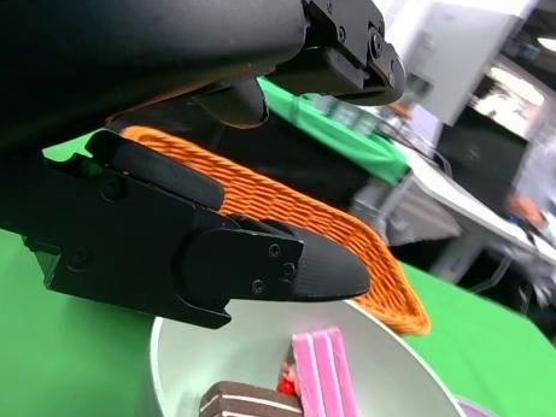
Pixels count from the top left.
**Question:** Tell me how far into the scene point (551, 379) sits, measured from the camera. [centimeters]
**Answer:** 64.7 centimeters.

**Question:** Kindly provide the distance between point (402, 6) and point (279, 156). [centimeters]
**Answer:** 133.8 centimeters.

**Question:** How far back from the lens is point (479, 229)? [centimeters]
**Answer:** 122.3 centimeters.

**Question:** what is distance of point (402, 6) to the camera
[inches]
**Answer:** 78.9 inches.

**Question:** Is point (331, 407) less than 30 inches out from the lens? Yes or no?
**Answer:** Yes.

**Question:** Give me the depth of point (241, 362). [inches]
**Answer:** 13.4 inches.

